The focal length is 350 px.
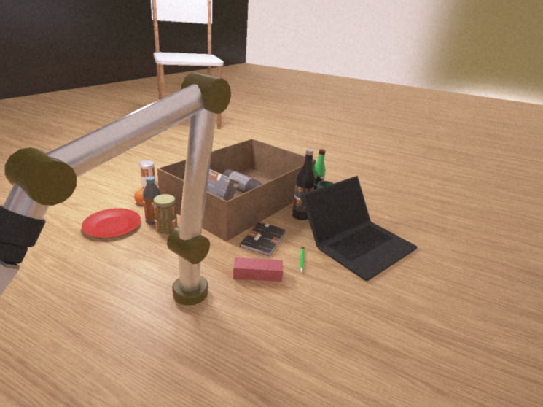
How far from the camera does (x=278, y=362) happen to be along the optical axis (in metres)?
0.861

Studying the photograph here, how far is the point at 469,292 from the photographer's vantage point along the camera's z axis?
1.155 m

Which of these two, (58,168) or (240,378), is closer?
(58,168)

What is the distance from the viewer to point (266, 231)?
1349 millimetres

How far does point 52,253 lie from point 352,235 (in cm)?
108.0

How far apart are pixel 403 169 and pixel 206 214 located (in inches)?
52.00

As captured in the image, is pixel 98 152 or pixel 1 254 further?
pixel 98 152

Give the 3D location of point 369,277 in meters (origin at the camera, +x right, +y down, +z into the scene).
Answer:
(0.327, 0.246, 1.163)

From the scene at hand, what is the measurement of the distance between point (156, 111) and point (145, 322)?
0.569 m

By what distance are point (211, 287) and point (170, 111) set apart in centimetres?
57.2

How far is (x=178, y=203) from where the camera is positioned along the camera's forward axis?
1.401m

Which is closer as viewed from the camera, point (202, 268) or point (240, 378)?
point (240, 378)

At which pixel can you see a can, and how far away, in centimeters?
(146, 171), 156.3 centimeters

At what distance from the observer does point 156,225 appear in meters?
1.293

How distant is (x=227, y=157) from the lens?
5.702 ft

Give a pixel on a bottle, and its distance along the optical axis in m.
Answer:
[303, 186], 1.402 m

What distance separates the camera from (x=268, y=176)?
6.023 ft

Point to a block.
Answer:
(258, 269)

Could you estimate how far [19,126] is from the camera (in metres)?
2.232

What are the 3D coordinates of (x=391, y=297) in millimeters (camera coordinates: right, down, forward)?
(377, 296, 1105)
